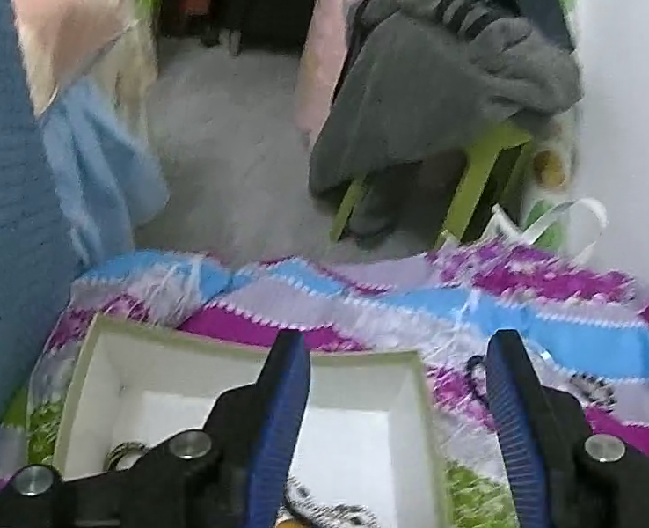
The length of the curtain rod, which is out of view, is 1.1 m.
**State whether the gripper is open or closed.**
Open

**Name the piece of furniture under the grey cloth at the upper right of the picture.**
A green chair or stool

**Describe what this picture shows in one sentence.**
A gripper with two black and blue fingers is over a bed with a colourful striped cover, where an open white box holds a few small items, with a cloth-draped green chair in the background.

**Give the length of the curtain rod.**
The curtain rod is 1.1 m long.

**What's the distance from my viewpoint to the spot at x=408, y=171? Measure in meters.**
Approx. 1.071 meters

